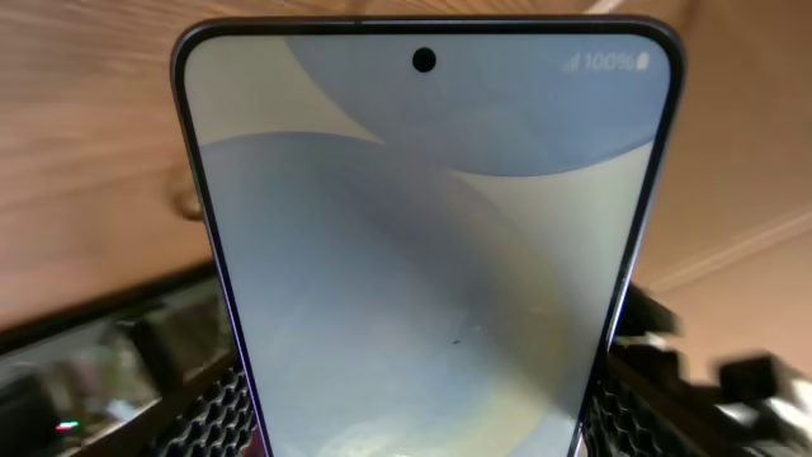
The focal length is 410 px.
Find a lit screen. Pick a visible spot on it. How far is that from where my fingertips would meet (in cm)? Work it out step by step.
Where the fingertips would meet: pixel (402, 375), depth ≈ 9.5 cm
Lit screen: pixel (432, 254), depth ≈ 7.1 cm
Forward = object depth - fingertip depth = 7.1 - 9.5 = -2.4 cm
Right of the fingertips ≈ 0.5 cm
Down from the fingertips ≈ -2.9 cm
Straight-line distance = sqrt(forward^2 + right^2 + down^2) = sqrt((-2.4)^2 + 0.5^2 + (-2.9)^2) = 3.8 cm
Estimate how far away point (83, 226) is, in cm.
23.8
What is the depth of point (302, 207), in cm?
6.7
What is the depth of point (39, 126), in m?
0.163
